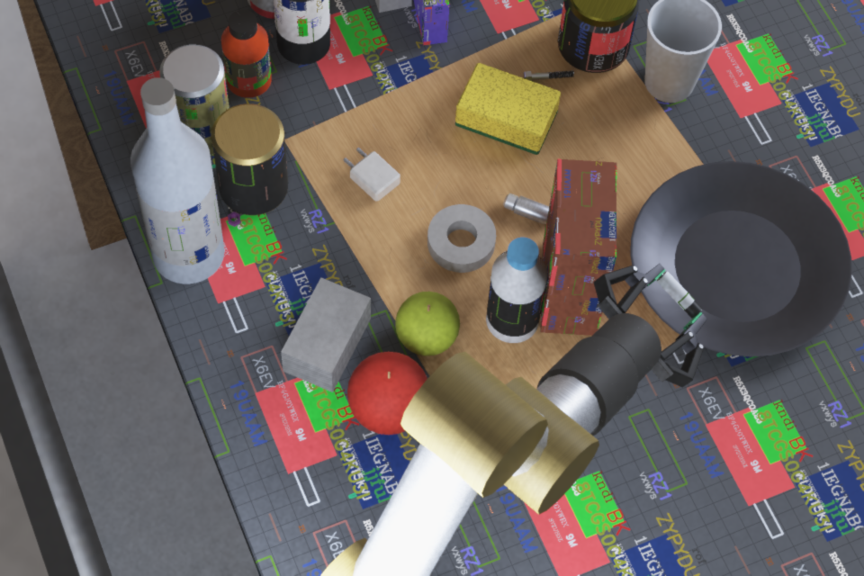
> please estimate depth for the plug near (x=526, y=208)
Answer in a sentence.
It's 1.88 m away.
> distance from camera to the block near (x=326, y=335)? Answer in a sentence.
The block near (x=326, y=335) sits about 1.77 m away.
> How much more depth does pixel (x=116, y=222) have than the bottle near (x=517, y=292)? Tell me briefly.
Roughly 0.98 m farther from the camera.
